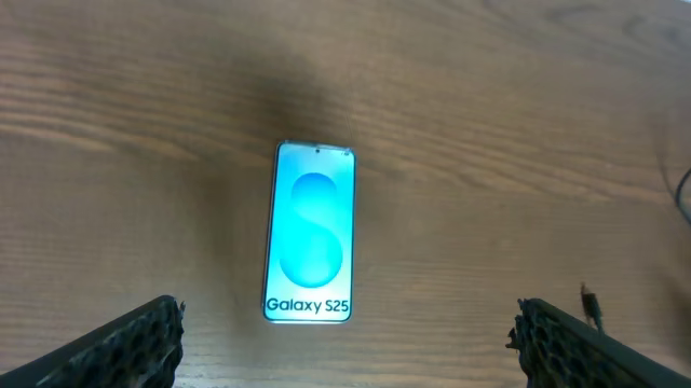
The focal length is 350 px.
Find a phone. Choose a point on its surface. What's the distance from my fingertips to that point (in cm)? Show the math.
Where the fingertips would meet: at (344, 318), depth ≈ 9.5 cm
Phone: at (308, 274), depth ≈ 27.7 cm
Forward = object depth − fingertip depth = 27.7 − 9.5 = 18.2 cm
Right of the fingertips ≈ -3.1 cm
Down from the fingertips ≈ 2.9 cm
Straight-line distance = √(forward² + right² + down²) = √(18.2² + (-3.1)² + 2.9²) = 18.7 cm
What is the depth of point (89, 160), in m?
0.260
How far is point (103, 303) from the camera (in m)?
0.240
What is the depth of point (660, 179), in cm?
43.5
